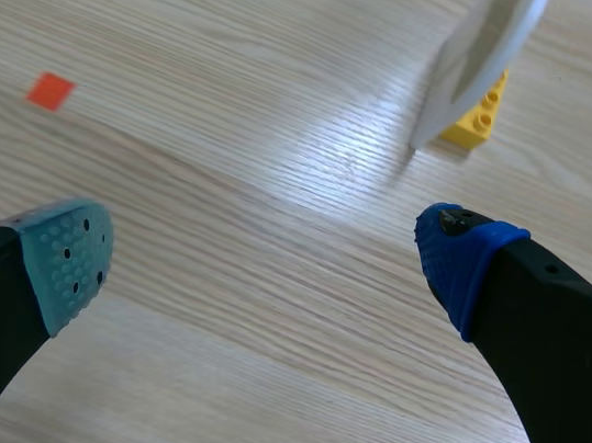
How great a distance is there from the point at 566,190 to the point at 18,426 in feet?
1.114

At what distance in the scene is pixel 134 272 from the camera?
0.233 m

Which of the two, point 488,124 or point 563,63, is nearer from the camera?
point 488,124

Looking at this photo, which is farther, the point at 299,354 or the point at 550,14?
the point at 550,14

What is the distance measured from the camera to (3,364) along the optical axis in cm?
8.7

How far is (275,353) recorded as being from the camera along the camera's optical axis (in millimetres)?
232

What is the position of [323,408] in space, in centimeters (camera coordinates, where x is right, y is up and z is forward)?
(1.5, -9.9, 22.9)

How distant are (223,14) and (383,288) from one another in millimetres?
197

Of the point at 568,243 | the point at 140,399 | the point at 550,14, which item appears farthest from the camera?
the point at 550,14

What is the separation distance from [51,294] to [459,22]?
0.978 feet

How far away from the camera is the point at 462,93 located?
0.205 m

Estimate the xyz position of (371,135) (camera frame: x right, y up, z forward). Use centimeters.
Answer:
(4.7, 5.4, 26.4)

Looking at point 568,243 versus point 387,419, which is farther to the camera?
point 568,243

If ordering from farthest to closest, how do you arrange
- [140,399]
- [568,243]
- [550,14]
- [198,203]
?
[550,14], [568,243], [198,203], [140,399]

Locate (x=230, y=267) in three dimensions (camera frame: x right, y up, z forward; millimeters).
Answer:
(-36, -25, 240)

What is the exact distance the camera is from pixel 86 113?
24.7cm

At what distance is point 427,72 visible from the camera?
0.914 ft

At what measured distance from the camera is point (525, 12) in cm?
18.0

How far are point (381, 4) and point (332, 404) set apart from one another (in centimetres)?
25.3

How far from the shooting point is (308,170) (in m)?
0.255

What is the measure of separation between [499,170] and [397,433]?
6.72 inches

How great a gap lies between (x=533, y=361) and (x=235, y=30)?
253mm

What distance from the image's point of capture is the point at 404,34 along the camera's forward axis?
282 millimetres
